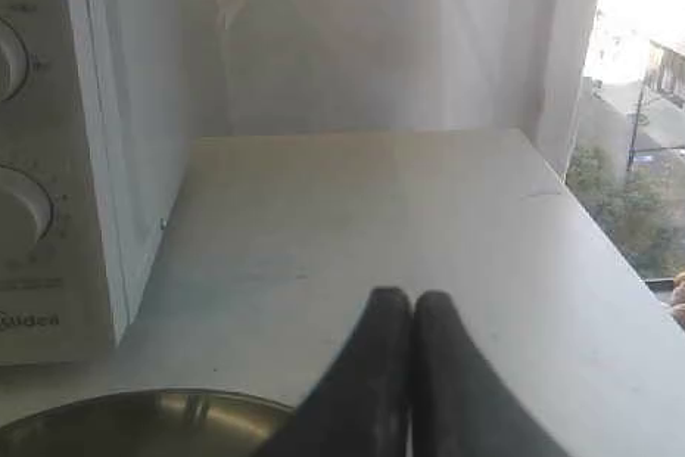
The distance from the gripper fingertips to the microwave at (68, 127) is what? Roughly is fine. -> 28 cm in a straight line.
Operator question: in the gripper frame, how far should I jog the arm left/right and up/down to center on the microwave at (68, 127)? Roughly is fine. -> Go 16 cm left and 4 cm down.
